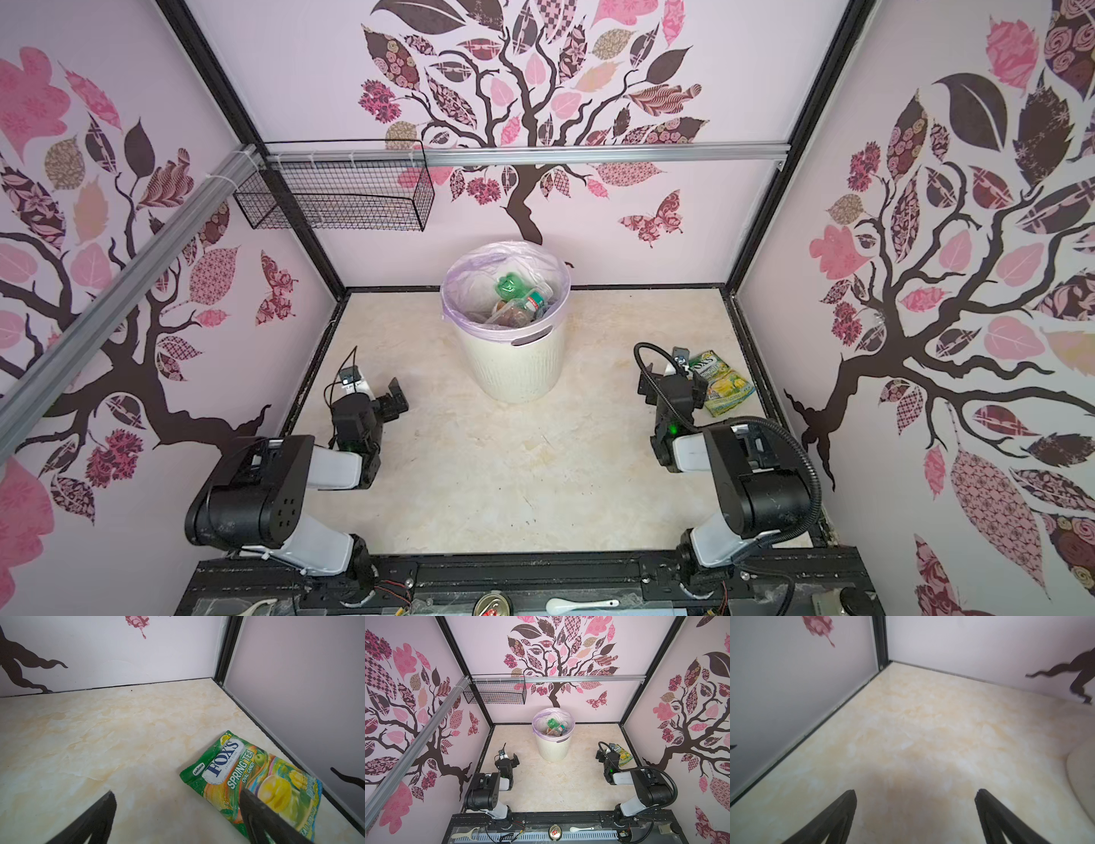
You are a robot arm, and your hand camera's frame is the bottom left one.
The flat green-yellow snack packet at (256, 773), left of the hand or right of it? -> right
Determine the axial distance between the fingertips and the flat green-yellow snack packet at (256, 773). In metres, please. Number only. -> 0.068
